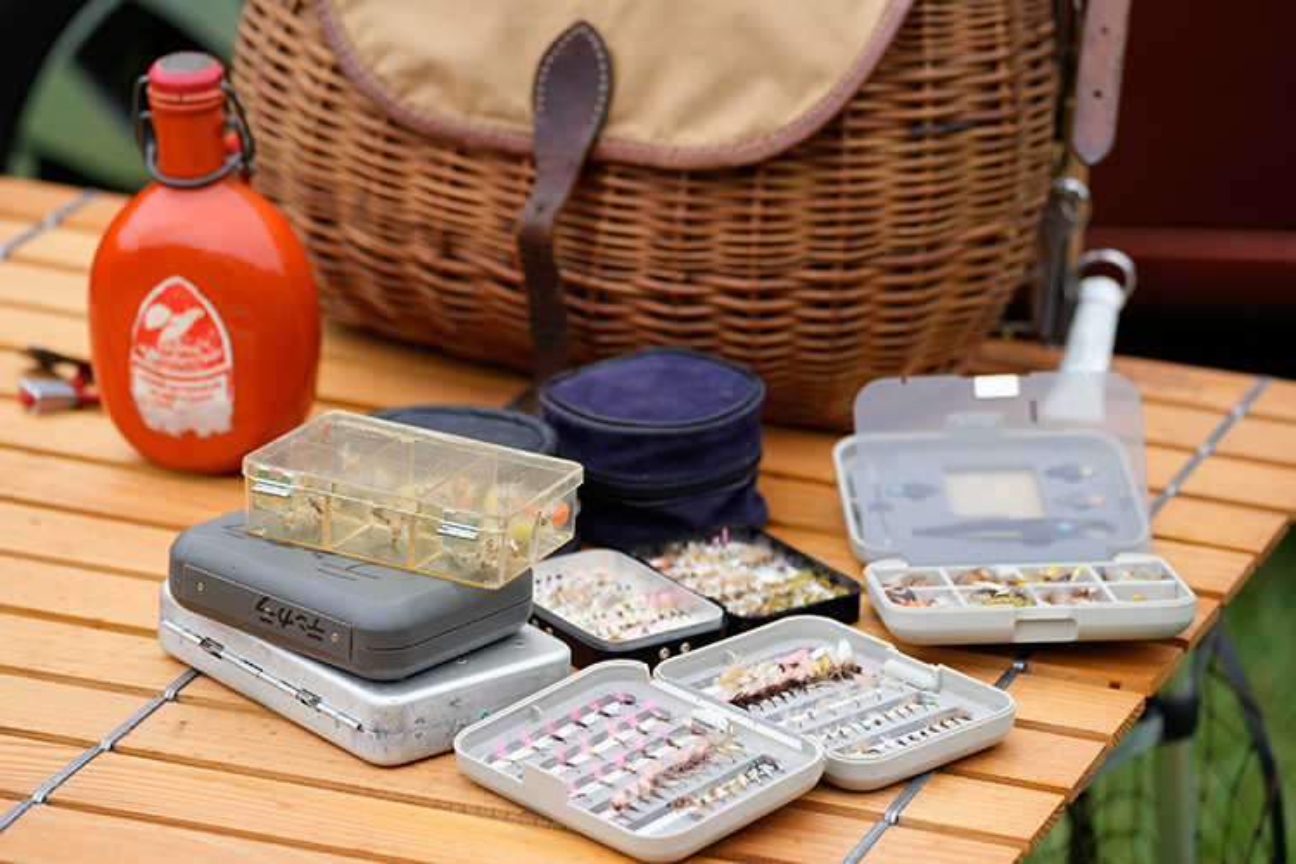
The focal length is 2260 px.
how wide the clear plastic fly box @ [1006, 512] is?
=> ~0.125 m
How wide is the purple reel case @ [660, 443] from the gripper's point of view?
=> ~0.094 m
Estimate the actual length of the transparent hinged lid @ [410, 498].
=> ~0.125 m
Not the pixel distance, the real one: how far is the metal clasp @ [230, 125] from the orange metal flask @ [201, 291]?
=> ~0.092 m
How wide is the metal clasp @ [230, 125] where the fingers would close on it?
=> ~0.055 m
